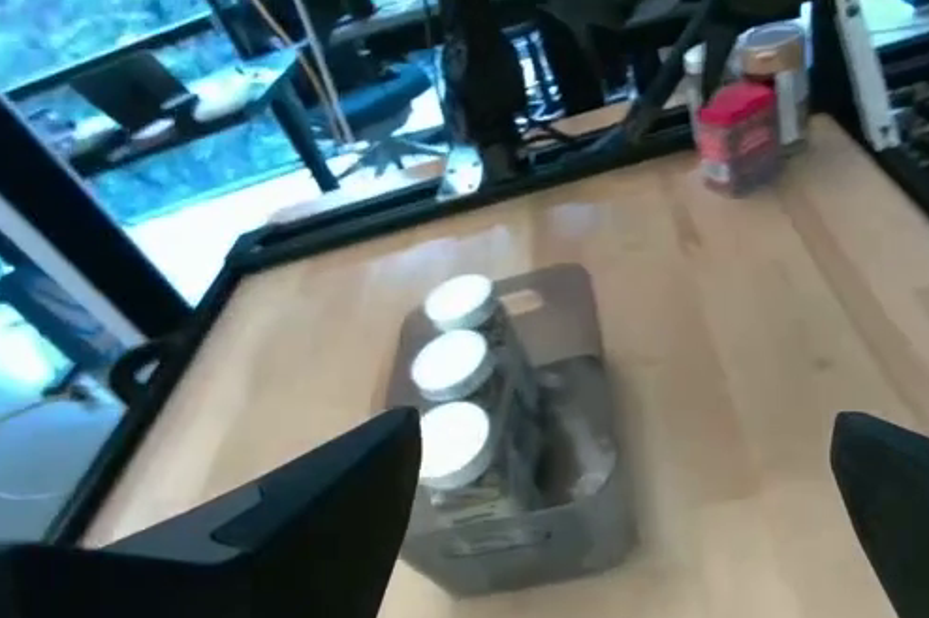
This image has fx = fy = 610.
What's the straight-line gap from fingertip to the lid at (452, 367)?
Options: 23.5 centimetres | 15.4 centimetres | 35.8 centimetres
23.5 centimetres
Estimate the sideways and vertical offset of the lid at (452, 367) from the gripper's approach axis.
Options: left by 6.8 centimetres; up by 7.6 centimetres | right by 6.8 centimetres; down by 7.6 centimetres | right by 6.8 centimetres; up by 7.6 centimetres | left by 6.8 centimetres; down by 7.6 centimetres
left by 6.8 centimetres; down by 7.6 centimetres
